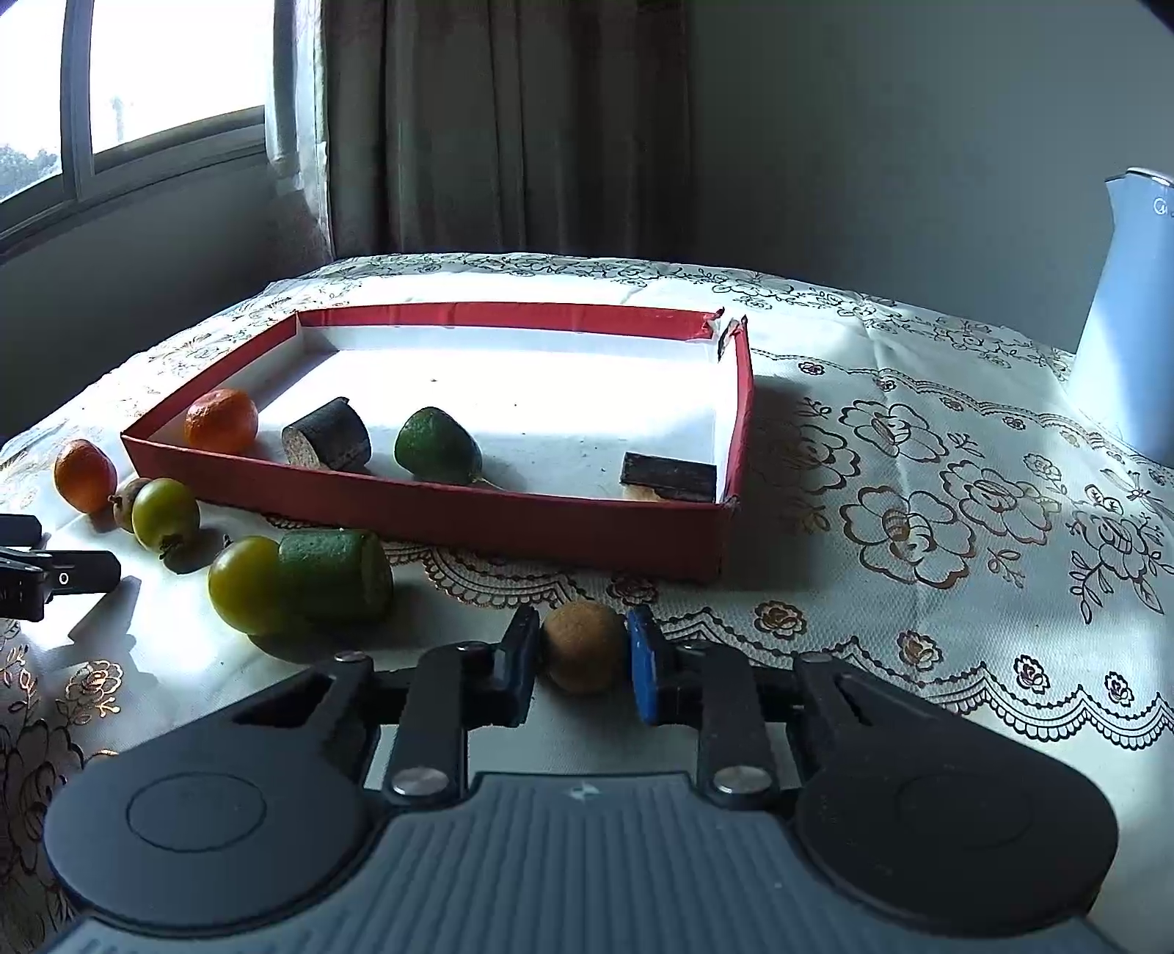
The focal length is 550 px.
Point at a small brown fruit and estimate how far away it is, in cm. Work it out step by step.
Position in the image: (585, 637)
Endpoints: (585, 600), (585, 694)
Span in pixels = 694 - 600 = 94 px
Actual span ≈ 2.7 cm
Depth = focal length * actual span / span in pixels = 550 * 2.7 / 94 = 15.8 cm
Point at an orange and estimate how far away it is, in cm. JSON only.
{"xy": [221, 422], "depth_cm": 24.1}
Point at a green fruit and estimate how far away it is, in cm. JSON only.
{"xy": [434, 445], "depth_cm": 22.1}
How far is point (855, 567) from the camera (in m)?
0.191
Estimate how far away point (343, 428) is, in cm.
22.3
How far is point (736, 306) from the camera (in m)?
0.452
